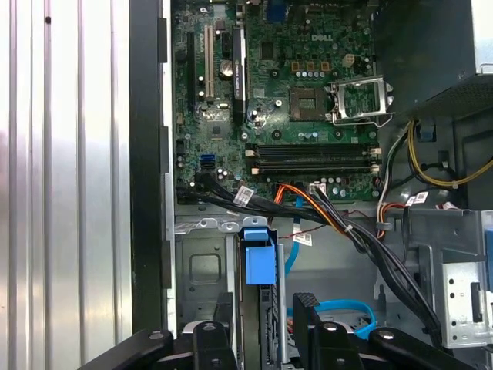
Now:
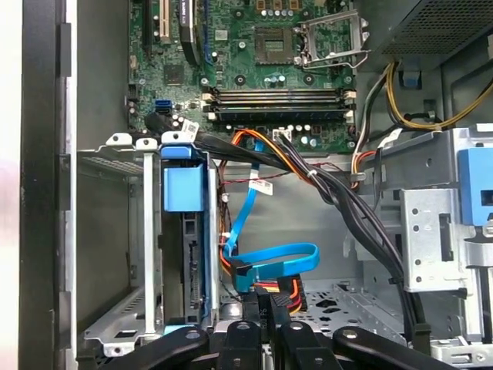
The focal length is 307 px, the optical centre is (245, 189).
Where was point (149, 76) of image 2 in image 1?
[193, 131]
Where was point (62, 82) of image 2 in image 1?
[162, 178]
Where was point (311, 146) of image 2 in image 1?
[341, 196]
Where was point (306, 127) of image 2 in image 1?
[337, 179]
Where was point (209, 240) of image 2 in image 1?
[280, 305]
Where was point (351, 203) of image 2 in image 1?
[386, 258]
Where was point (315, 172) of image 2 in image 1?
[351, 227]
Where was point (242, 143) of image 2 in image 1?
[283, 197]
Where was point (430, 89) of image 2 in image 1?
[443, 141]
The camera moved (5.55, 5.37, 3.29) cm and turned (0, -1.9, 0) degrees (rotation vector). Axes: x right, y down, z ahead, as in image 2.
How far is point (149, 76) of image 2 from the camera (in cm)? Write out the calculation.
In image 1: (193, 131)
Lens distortion: small
With the camera's turn undone = (193, 131) rotated by (0, 1.9, 0) degrees = (203, 131)
Disparity in y = 131 - 76 = 55 px
Pixels from centre = 131 - 189 = -58 px
Depth = (focal length * move down - pixels from centre * move ahead) / disparity = (307 * 5.37 - (-58) * 3.29) / 55 = (1648.59 - (-190.82)) / 55 = 1839.41 / 55 = 33.4 cm
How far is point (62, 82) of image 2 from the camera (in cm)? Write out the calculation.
In image 1: (162, 178)
Lens distortion: small
With the camera's turn undone = (162, 178) rotated by (0, 1.9, 0) degrees = (173, 178)
Disparity in x = 173 - 62 = 111 px
Pixels from centre = 173 - 245 = -72 px
Depth = (focal length * move right - pixels from centre * move ahead) / disparity = (307 * 5.55 - (-72) * 3.29) / 111 = (1703.85 - (-236.88)) / 111 = 1940.73 / 111 = 17.5 cm
